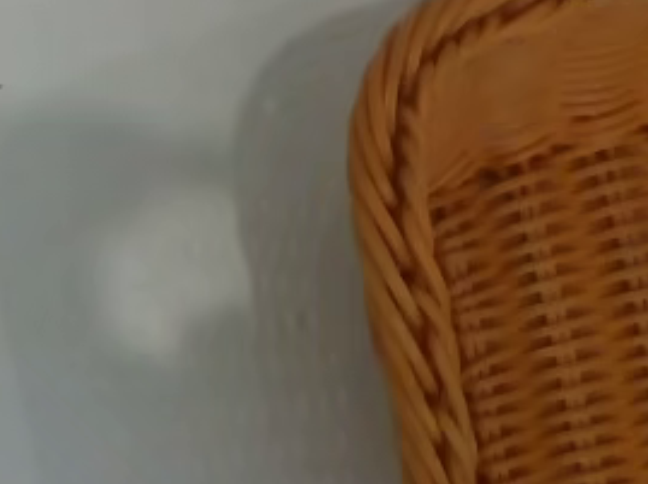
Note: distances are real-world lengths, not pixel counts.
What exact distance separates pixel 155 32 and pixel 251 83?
0.027 m

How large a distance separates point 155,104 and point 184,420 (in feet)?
0.263

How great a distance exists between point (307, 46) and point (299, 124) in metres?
0.020

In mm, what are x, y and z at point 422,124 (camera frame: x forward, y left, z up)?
(284, -18, 22)

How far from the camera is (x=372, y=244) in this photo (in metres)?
0.288

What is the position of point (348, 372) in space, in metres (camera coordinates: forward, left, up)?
(0.379, -0.006, -0.033)

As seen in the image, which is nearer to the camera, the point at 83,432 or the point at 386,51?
the point at 386,51

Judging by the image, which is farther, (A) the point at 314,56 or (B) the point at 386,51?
(A) the point at 314,56

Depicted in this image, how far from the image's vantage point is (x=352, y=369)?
380 mm

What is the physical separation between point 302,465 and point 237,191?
0.237 feet

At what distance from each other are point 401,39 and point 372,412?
0.420ft

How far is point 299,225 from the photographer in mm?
378

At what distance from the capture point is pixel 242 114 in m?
0.375

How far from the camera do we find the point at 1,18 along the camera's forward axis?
0.362m

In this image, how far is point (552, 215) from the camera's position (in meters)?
0.374

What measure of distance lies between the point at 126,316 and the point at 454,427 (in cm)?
10.7

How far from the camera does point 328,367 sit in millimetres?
378

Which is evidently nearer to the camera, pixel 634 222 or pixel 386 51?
pixel 386 51

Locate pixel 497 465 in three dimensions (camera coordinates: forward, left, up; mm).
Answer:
(370, -43, -56)

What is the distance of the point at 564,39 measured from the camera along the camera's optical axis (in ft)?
1.050

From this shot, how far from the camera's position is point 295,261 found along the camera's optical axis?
37.7 cm
